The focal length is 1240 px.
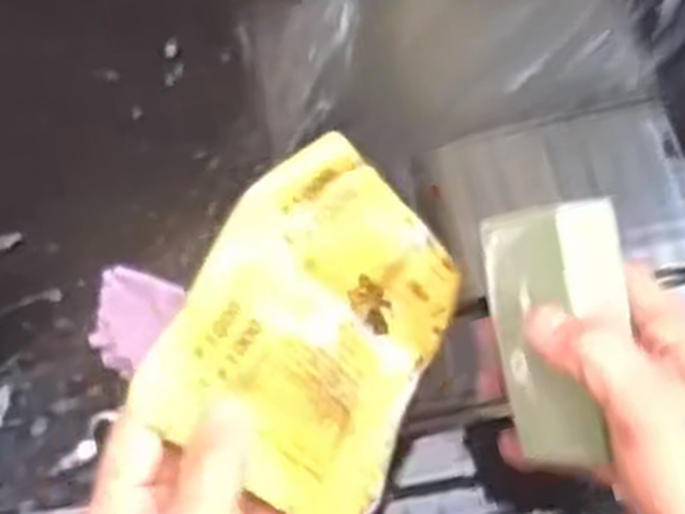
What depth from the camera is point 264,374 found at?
47.2 centimetres

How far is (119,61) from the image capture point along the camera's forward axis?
71.4 cm

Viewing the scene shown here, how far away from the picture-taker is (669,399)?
1.382ft

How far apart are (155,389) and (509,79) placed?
0.346 metres

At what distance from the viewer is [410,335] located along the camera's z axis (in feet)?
1.741

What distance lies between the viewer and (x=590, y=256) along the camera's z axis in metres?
0.461

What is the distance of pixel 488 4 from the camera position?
0.732 m

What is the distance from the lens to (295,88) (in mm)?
704

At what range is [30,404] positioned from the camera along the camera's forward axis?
626 mm

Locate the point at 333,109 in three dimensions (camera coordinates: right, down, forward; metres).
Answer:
(-0.005, -0.084, 0.699)

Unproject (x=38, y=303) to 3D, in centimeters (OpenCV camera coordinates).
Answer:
(-15.9, 2.4, 65.5)

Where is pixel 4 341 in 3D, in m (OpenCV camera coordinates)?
(-0.174, 0.043, 0.646)

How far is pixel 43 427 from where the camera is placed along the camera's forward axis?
61.8 cm
